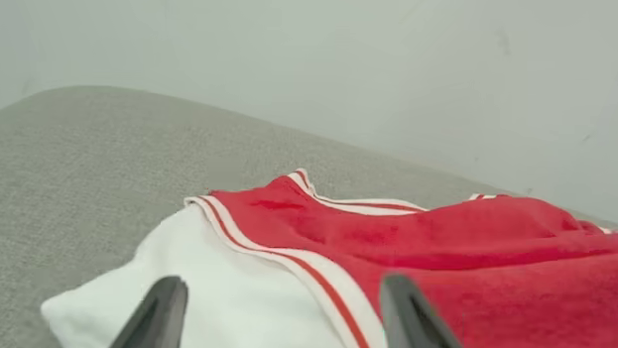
**Could you check if the spot at (140, 152) is closer to the camera than 50cm? Yes or no?**
Yes.

**The spot at (512, 128) is how far from the camera (centimetres)?**
69.3cm.

**Am I right that the spot at (583, 343) is closer to the camera than the spot at (317, 168), or not? Yes or no?**
Yes.

